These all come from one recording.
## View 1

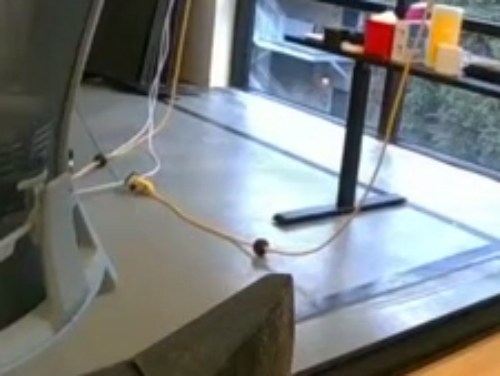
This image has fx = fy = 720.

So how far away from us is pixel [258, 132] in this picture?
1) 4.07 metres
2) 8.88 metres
1

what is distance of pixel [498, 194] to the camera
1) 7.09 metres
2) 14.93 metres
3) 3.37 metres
3

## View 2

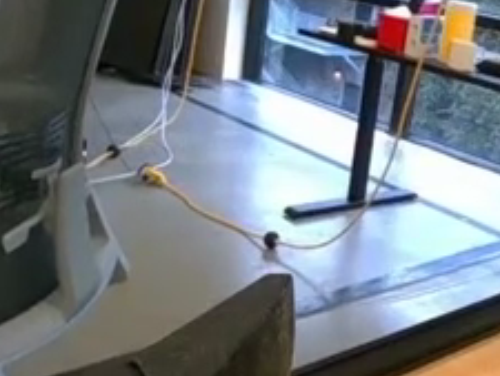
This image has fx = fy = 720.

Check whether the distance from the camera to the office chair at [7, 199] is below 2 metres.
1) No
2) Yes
2

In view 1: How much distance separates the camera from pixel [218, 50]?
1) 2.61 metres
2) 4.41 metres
2

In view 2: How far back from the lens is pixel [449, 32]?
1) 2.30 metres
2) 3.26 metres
1

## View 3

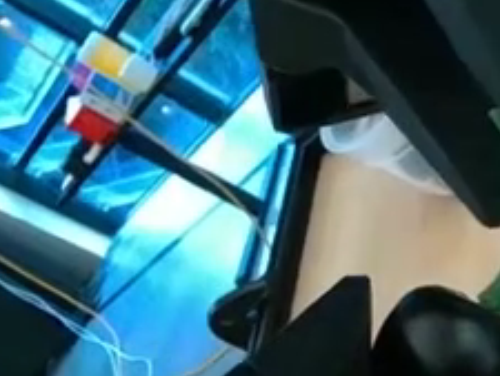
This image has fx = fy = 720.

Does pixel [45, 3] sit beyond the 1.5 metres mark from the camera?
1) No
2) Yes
2

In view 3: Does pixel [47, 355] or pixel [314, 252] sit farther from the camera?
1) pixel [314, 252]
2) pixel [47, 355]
2

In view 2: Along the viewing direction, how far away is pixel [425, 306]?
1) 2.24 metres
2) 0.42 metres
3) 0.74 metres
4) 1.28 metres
1

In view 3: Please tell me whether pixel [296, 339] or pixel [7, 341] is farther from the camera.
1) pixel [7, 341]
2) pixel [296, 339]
1

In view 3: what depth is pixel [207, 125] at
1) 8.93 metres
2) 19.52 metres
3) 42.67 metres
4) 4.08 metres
4

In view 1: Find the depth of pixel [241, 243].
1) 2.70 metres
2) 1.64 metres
1

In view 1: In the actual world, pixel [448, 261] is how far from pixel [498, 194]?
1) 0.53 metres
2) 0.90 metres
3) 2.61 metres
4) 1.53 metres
2

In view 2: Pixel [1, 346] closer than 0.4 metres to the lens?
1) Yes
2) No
2

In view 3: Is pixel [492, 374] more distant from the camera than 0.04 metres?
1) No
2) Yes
2

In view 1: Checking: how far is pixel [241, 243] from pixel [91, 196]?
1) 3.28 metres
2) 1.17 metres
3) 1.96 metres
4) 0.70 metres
4

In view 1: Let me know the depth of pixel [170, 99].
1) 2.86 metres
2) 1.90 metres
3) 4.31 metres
3

